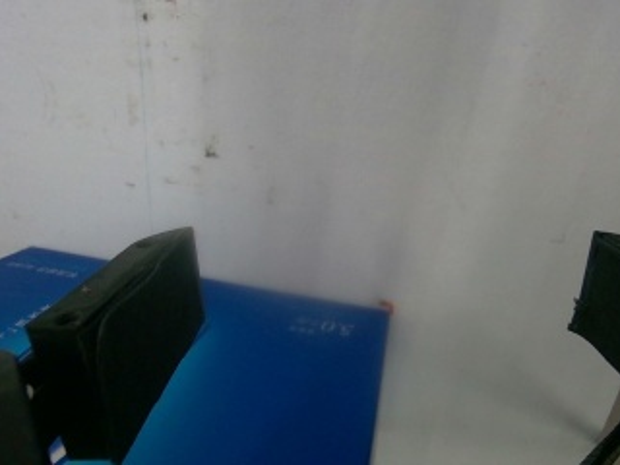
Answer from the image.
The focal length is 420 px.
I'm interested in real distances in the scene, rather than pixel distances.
(1) Distance, the point at [613, 99] to the point at [533, 446]?
Solution: about 21.9 centimetres
(2) closest to cam between the point at [613, 99] and the point at [533, 446]?
Solution: the point at [613, 99]
(3) So how far away from us is the point at [179, 121] in this picture?
Solution: about 24.2 centimetres
(4) I need the depth offset of the point at [398, 159] relative to the point at [185, 396], please.
Solution: about 4.0 centimetres
(5) How much distance separates the camera from the point at [473, 345]?
Solution: about 24.8 centimetres
(6) Guess how far the point at [345, 262] is from the lens.
Solution: about 24.8 centimetres
